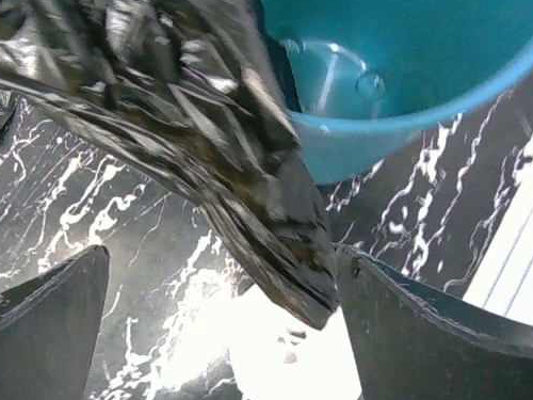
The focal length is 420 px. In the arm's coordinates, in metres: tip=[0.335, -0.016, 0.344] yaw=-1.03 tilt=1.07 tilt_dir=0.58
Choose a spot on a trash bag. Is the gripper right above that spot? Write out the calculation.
Trash bag: pixel (140, 49)
Going straight down, the gripper lands at: (246, 278)
Gap right in the image ≈ -0.039 m
Gap up in the image ≈ 0.093 m
Image right, in the arm's axes = (cos(yaw), sin(yaw)) = (cos(-1.03), sin(-1.03)) = (0.515, -0.857)
Image up, in the arm's axes = (-sin(yaw), cos(yaw)) = (0.857, 0.515)
Move = gap right × image right + gap up × image up = -0.039 × (0.515, -0.857) + 0.093 × (0.857, 0.515) = (0.060, 0.081) m
Goal = tip + move = (0.335, -0.016) + (0.060, 0.081) = (0.395, 0.065) m
Distance to move = √(0.060² + 0.081²) = 0.101 m
Lined up (within 0.02 m)? 0.101 ≥ 0.02, so no
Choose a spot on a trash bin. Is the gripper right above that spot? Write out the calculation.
Trash bin: pixel (405, 35)
Going straight down, the gripper lands at: (246, 278)
Gap right in the image ≈ 0.165 m
Gap up in the image ≈ 0.237 m
Image right, in the arm's axes = (cos(yaw), sin(yaw)) = (cos(-1.03), sin(-1.03)) = (0.515, -0.857)
Image up, in the arm's axes = (-sin(yaw), cos(yaw)) = (0.857, 0.515)
Move = gap right × image right + gap up × image up = 0.165 × (0.515, -0.857) + 0.237 × (0.857, 0.515) = (0.288, -0.019) m
Goal = tip + move = (0.335, -0.016) + (0.288, -0.019) = (0.623, -0.035) m
Distance to move = √(0.288² + (-0.019)²) = 0.289 m
Lined up (within 0.02 m)? 0.289 ≥ 0.02, so no
